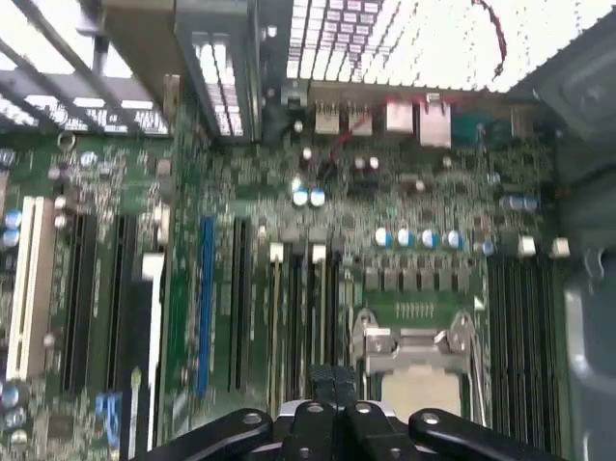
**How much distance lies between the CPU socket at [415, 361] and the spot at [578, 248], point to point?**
11.3 cm

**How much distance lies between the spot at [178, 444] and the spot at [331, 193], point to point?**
14.9 cm

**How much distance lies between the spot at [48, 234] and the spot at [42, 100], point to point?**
6.5 cm

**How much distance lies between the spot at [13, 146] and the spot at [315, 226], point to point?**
16.7 cm

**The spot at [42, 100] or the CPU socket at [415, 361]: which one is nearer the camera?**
the spot at [42, 100]

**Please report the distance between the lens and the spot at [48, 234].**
18.9 cm

